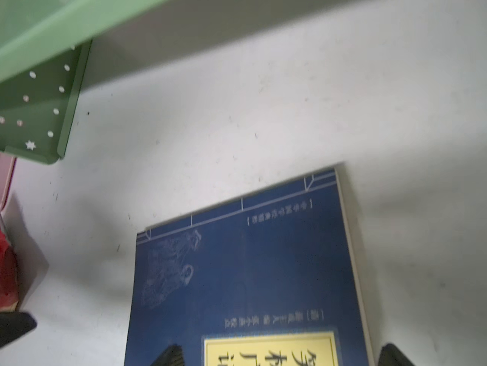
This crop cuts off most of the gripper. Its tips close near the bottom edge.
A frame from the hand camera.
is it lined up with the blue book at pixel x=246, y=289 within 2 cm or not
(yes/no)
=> No.
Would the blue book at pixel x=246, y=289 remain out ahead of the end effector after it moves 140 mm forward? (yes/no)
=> No.
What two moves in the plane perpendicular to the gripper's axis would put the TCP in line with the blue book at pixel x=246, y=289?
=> 2.4 cm left / 3.0 cm down.
